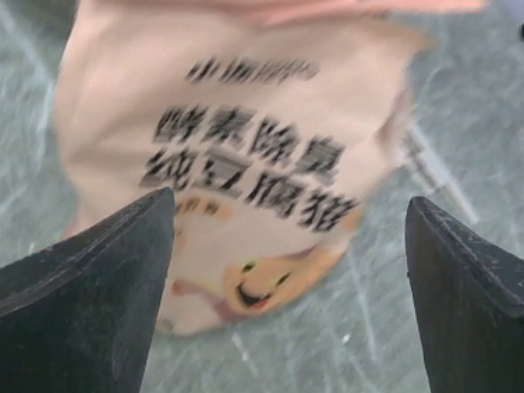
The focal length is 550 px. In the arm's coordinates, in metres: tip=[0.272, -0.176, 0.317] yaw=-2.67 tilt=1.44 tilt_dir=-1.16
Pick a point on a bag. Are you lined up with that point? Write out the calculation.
Bag: at (236, 88)
Going straight down, the gripper lands at: (120, 364)
Error right in the image ≈ 0.003 m
Error up in the image ≈ 0.097 m
Image right, in the arm's axes = (cos(yaw), sin(yaw)) = (cos(-2.67), sin(-2.67)) = (-0.891, -0.454)
Image up, in the arm's axes = (-sin(yaw), cos(yaw)) = (0.454, -0.891)
Move = error right × image right + error up × image up = 0.003 × (-0.891, -0.454) + 0.097 × (0.454, -0.891) = (0.041, -0.088) m
Goal = tip + move = (0.272, -0.176) + (0.041, -0.088) = (0.313, -0.264) m
Distance to move = √(0.041² + (-0.088)²) = 0.097 m
Lined up (within 0.02 m)? 0.097 ≥ 0.02, so no
